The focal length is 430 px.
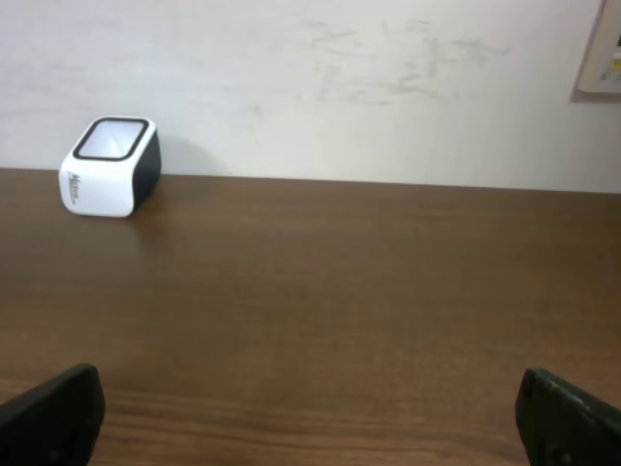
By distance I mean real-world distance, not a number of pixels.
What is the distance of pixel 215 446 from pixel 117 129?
427mm

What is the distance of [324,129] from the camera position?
0.597m

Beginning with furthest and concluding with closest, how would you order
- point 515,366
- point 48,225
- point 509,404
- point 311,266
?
point 48,225
point 311,266
point 515,366
point 509,404

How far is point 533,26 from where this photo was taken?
519 mm

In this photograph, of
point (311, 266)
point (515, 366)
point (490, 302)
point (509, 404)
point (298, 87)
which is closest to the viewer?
point (509, 404)

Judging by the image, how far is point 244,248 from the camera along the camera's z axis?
1.527ft

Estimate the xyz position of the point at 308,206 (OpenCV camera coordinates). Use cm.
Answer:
(-0.3, -3.5, 55.8)

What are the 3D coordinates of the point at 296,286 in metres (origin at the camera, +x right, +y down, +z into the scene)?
(-0.013, 0.051, 0.409)

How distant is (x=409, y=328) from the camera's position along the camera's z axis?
363 millimetres

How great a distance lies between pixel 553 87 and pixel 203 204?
0.481m

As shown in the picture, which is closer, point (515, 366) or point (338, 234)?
point (515, 366)

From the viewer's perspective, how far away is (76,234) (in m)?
0.475

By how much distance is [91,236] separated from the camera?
18.65 inches

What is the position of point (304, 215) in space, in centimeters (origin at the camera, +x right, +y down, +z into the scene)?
(-0.7, -2.2, 53.6)

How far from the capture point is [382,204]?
56.9 cm

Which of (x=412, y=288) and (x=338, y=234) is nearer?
(x=412, y=288)

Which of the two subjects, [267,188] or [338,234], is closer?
[338,234]

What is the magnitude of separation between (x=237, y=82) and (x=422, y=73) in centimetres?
24.4

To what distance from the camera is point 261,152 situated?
2.025 ft

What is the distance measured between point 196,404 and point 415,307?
0.204 metres

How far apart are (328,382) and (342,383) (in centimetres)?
1.1

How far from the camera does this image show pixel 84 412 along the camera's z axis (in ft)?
0.287

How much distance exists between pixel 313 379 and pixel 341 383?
0.80 inches
